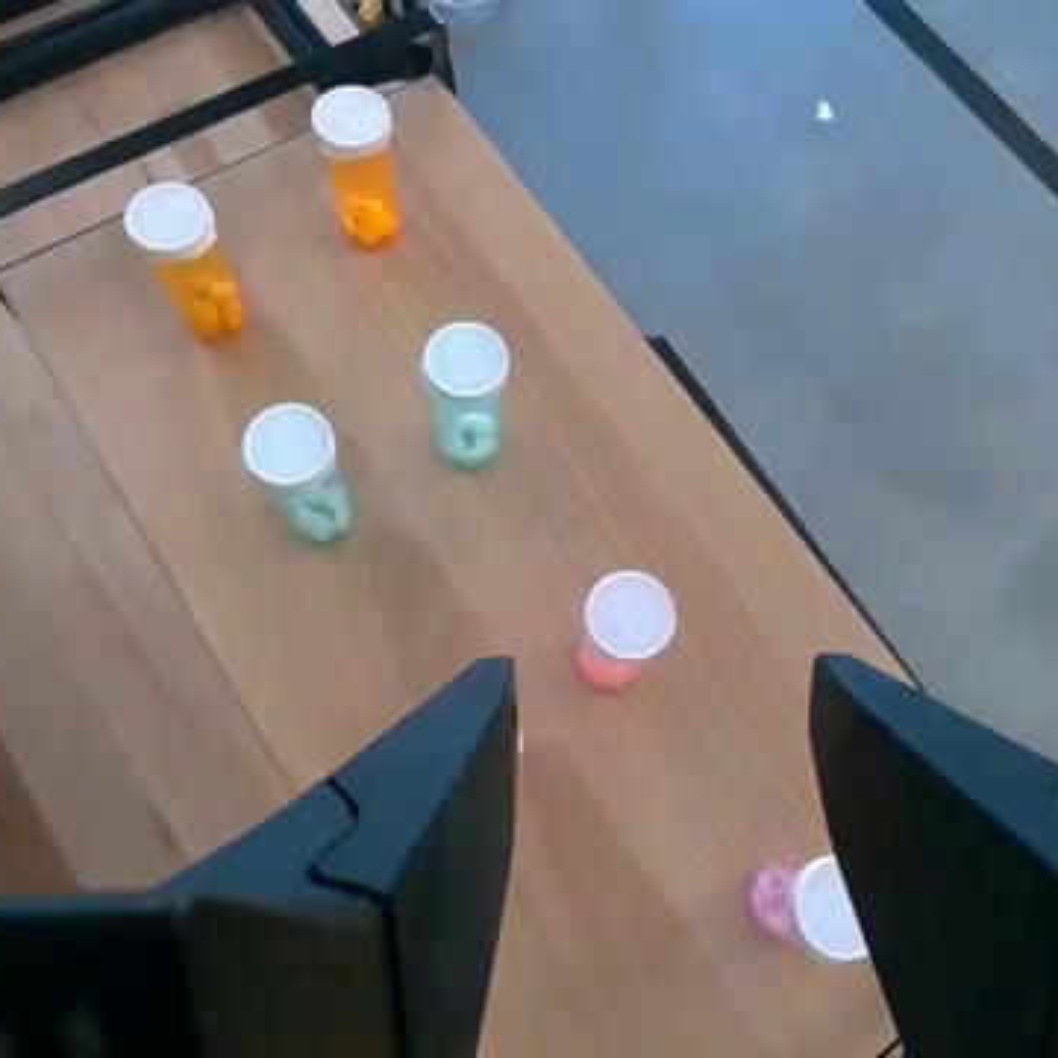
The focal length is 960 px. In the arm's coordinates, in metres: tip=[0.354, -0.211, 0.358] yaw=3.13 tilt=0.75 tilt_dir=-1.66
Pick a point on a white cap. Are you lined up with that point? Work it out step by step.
White cap: pixel (351, 116)
Going straight down, the gripper lands at: (573, 840)
Gap right in the image ~ -0.083 m
Gap up in the image ~ 0.228 m
Image right, in the arm's axes = (cos(yaw), sin(yaw)) = (cos(3.13), sin(3.13)) = (-1.000, 0.012)
Image up, in the arm's axes = (-sin(yaw), cos(yaw)) = (-0.012, -1.000)
Move = gap right * image right + gap up * image up = -0.083 * (-1.000, 0.012) + 0.228 * (-0.012, -1.000) = (0.080, -0.229) m
New position = tip + move = (0.354, -0.211) + (0.080, -0.229) = (0.434, -0.440) m
Distance to move = sqrt(0.080**2 + (-0.229)**2) = 0.243 m
Lined up (within 0.02 m)? 0.243 >= 0.02, so no
